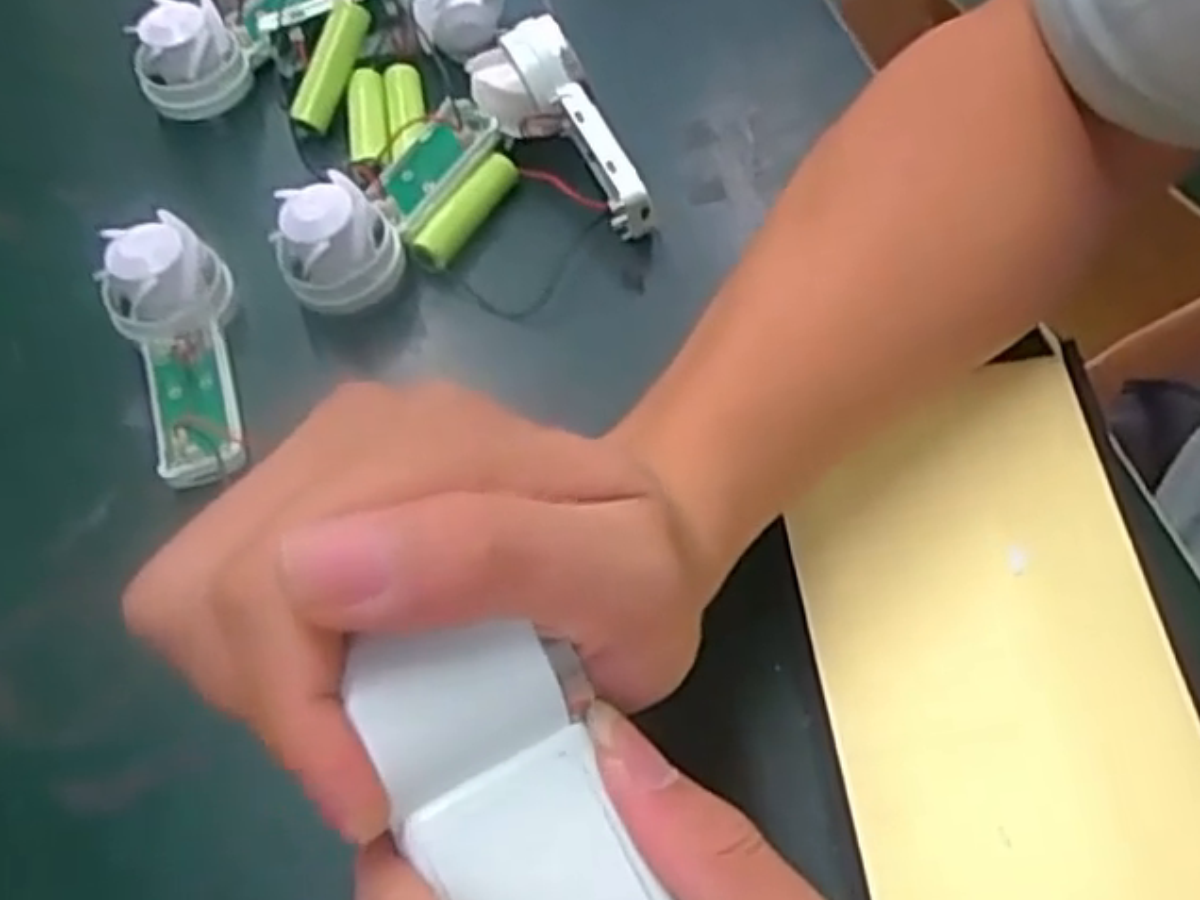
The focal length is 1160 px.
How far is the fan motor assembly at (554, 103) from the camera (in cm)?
41.5
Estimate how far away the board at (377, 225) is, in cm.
39.8
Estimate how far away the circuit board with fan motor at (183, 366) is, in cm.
36.9
